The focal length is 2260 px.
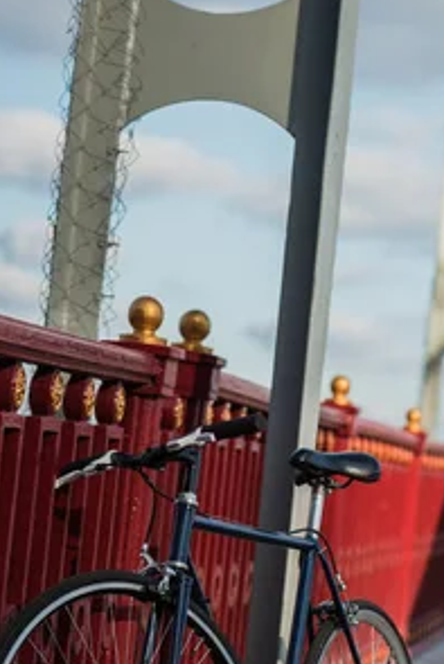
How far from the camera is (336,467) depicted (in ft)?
15.7

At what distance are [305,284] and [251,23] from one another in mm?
714

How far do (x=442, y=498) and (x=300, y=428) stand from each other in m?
8.16

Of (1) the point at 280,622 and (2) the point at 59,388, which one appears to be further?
(1) the point at 280,622

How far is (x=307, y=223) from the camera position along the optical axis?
547 cm

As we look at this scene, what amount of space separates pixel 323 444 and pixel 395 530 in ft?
8.36

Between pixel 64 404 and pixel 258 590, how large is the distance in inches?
43.1

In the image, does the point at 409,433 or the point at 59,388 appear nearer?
the point at 59,388

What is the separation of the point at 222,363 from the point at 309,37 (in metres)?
0.87

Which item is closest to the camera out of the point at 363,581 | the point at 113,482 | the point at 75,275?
the point at 113,482

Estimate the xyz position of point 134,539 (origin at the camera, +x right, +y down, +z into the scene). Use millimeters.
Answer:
(-189, 445, 4863)

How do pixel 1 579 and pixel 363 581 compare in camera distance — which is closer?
pixel 1 579

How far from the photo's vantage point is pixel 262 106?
222 inches

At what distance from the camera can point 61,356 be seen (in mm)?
4210

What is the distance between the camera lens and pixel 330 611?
4.83 metres

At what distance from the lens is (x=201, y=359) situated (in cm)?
517

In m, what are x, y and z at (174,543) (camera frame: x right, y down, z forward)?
(-0.09, 0.41, 4.34)

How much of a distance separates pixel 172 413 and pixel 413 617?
6.91 meters

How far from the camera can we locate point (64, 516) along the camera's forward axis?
14.4ft

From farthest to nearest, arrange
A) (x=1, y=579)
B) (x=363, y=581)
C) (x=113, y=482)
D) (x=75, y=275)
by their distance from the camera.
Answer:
(x=363, y=581) > (x=75, y=275) > (x=113, y=482) > (x=1, y=579)

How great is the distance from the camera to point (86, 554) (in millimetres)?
4561

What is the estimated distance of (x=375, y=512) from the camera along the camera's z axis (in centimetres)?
997

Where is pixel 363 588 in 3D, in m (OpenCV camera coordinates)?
(0.61, 1.10, 9.68)
